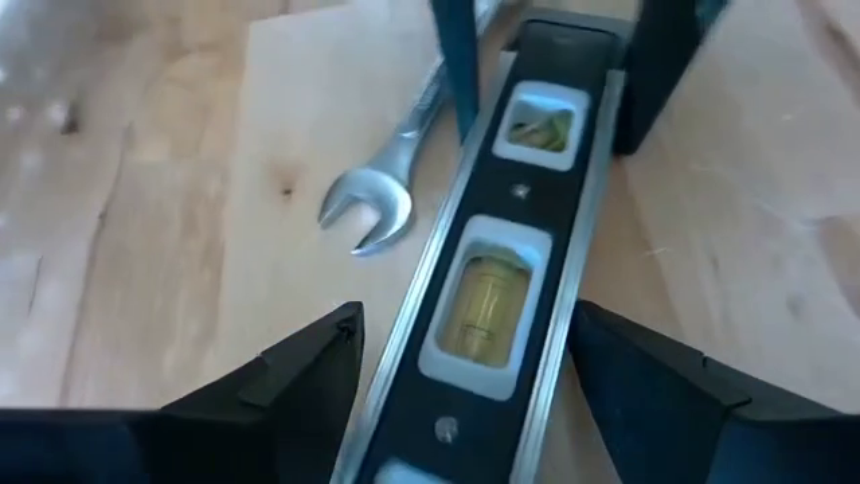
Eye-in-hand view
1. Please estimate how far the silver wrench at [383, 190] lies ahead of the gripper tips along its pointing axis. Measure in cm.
4.2 centimetres
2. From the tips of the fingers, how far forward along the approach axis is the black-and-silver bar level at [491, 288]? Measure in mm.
8 millimetres
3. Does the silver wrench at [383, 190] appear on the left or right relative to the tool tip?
left
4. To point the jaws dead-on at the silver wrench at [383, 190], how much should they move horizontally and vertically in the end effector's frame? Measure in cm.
left 2.6 centimetres / up 2.4 centimetres
